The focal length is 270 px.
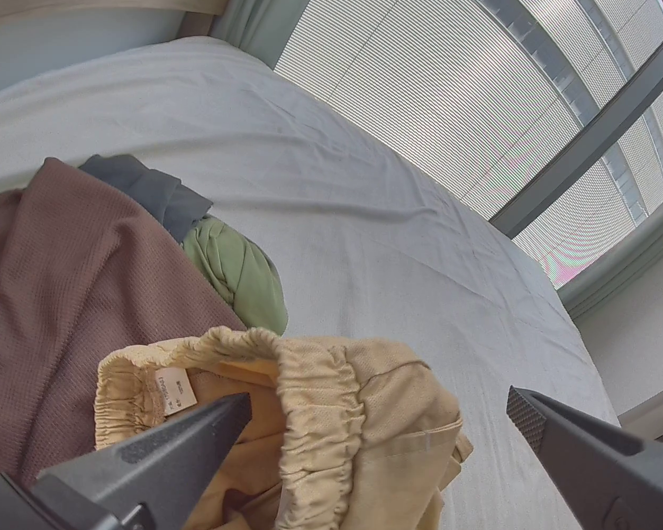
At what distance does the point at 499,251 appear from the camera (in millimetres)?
915

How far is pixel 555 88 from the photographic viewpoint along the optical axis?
0.828 m

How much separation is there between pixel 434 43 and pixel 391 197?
74.6cm

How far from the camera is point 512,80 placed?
848 millimetres

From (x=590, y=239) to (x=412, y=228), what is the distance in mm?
1503

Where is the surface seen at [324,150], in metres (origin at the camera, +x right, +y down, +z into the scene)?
(-0.020, -0.259, 0.597)

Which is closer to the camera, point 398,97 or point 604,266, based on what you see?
point 398,97

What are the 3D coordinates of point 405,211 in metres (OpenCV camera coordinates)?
(0.169, -0.124, 0.614)

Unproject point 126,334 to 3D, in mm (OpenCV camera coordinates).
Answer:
(-134, 44, 155)

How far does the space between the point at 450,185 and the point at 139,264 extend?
1.314m

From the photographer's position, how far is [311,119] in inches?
27.27

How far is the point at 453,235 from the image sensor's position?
2.377 ft

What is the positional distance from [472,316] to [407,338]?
0.216 metres

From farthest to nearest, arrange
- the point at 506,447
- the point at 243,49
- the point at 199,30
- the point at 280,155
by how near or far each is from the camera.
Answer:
1. the point at 243,49
2. the point at 199,30
3. the point at 280,155
4. the point at 506,447

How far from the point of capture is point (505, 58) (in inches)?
31.38

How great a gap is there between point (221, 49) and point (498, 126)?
1.130 m

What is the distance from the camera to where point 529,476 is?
28.6 centimetres

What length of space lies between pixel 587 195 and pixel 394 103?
1.143 m

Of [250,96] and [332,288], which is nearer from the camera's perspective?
[332,288]

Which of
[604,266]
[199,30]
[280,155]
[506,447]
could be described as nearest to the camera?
[506,447]

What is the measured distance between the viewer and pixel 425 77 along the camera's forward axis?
904 mm

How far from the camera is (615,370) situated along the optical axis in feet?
3.712

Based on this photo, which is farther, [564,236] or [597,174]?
[564,236]
